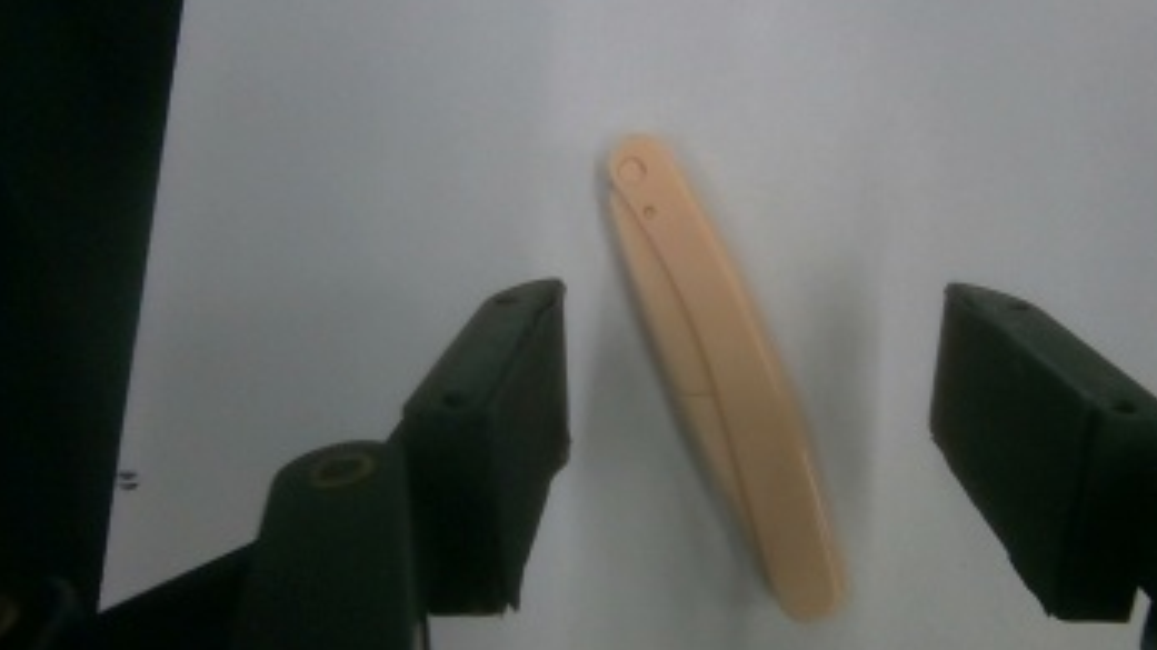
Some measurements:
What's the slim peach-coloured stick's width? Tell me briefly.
It's about 1.8 cm across.
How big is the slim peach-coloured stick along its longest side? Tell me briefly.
I'd put the slim peach-coloured stick at 8.2 cm.
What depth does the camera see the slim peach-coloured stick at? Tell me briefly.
That's 11.3 cm.
